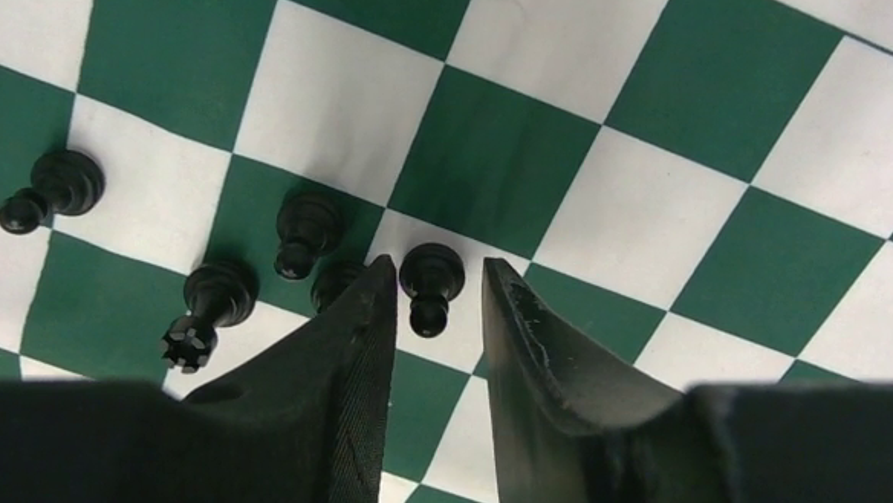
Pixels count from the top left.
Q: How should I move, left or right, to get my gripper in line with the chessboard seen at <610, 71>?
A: Right, that's it.
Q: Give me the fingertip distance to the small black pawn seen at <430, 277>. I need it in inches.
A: 0.2 inches from the fingertips.
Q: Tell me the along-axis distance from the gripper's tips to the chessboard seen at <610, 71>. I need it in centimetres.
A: Around 2.7 centimetres forward.
